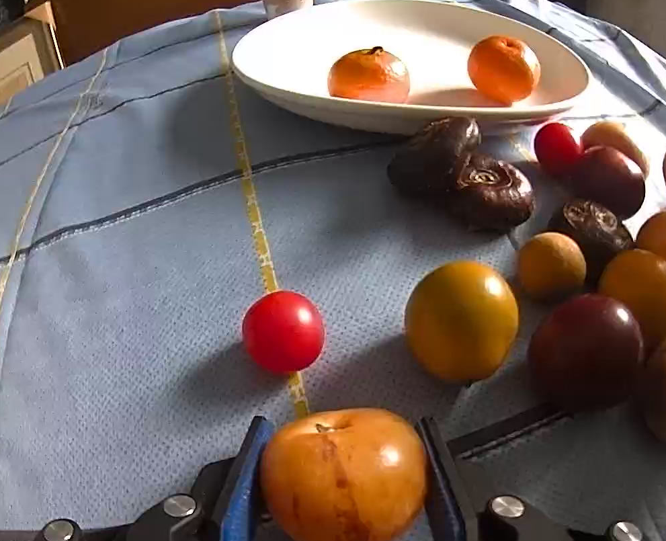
Query: Quick check: how far is pixel [227, 120] from pixel [634, 392] in inches? Say it as you would aloud.
Result: eleven inches
Query: What's the camera depth reading for pixel [318, 179] in inches? Say it as you would aloud.
Result: eight inches
Query: What is the true 3D distance from pixel [568, 530] to pixel [179, 453] in inches? Say it as you would aloud.
Result: five inches
Query: How far back is pixel [227, 120] relative to pixel [634, 392], as seen by the camera in inches? Say it as you would aloud.
Result: five inches
